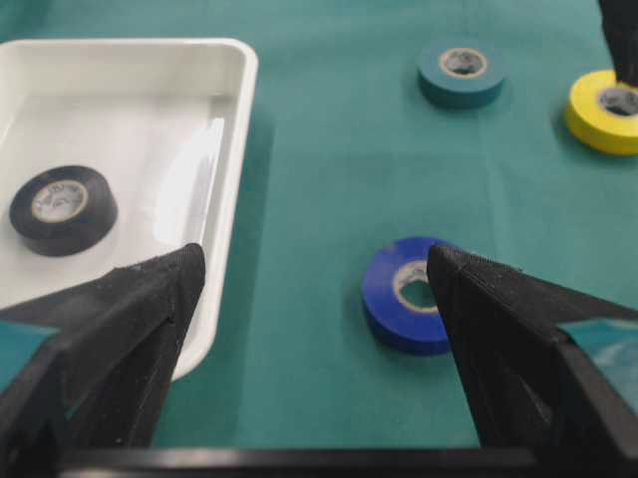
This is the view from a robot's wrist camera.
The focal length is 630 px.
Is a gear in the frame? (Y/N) N
